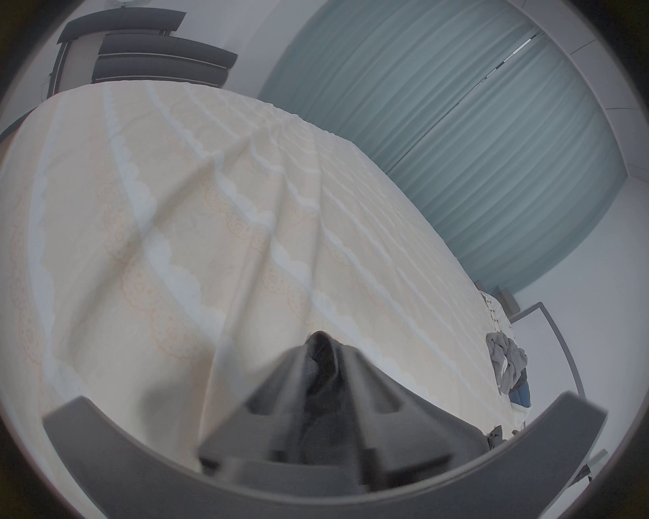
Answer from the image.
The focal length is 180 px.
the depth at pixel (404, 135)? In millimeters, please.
1117mm

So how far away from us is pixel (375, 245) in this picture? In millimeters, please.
246mm

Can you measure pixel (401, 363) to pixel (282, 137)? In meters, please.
0.393m

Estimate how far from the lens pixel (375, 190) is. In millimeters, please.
466mm

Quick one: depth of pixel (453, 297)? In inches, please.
15.4in

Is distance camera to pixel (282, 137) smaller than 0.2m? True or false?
False

